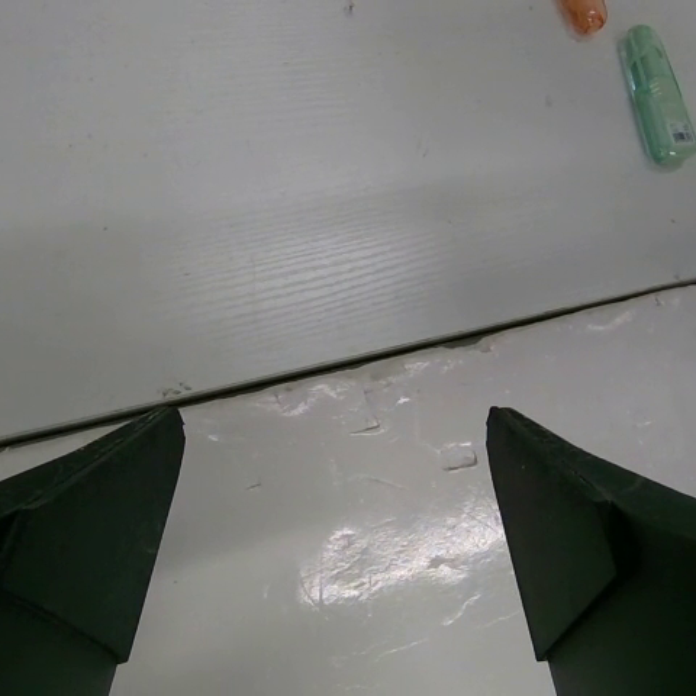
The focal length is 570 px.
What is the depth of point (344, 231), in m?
0.275
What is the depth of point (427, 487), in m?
0.260
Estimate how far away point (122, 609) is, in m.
0.111
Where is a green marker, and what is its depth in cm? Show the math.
Pixel: (664, 123)
Endpoints: (632, 29), (678, 164)
Span in the image = sqrt((678 - 632)^2 + (164 - 29)^2) = 143 px
Actual span: about 8.6 cm
Depth = focal length * actual span / span in the image = 570 * 8.6 / 143 = 34.3 cm
